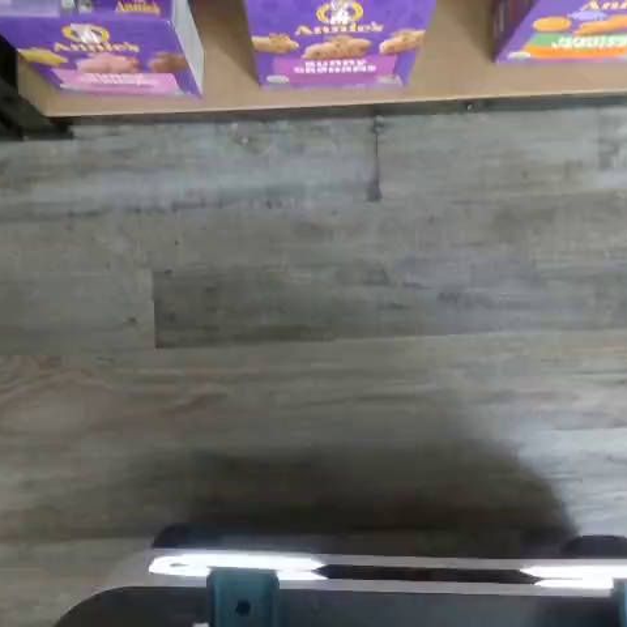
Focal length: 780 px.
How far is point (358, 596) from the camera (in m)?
0.49
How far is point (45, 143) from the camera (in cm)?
84.4
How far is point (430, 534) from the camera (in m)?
0.80
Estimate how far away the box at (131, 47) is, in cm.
67.9
